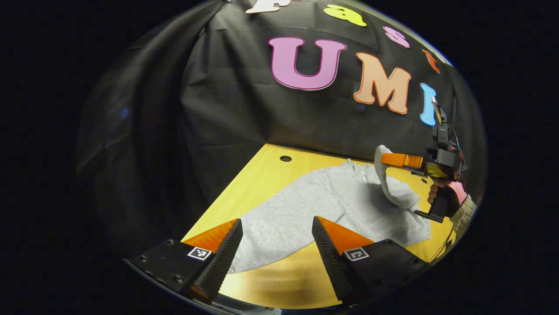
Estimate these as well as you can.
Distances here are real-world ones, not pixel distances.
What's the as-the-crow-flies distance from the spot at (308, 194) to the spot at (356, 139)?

About 16.4 in.

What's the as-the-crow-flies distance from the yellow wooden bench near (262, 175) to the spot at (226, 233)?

About 15.3 in.

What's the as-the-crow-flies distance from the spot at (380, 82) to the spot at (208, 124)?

About 33.3 in.

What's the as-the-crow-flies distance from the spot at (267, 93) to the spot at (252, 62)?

About 7.5 in.

